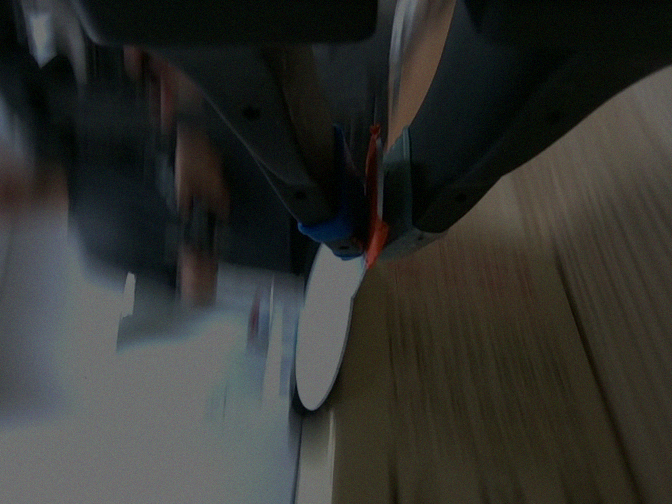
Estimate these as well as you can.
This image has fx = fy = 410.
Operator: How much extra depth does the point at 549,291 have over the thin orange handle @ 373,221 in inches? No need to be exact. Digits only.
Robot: 3
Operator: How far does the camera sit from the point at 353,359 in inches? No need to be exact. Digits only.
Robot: 6
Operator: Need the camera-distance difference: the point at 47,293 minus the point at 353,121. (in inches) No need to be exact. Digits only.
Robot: 60
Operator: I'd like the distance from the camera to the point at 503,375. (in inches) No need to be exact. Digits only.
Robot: 6
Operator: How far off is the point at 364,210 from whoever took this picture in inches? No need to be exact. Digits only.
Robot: 4
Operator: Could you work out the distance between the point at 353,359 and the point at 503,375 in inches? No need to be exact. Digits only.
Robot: 2
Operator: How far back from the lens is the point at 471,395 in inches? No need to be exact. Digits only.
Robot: 6
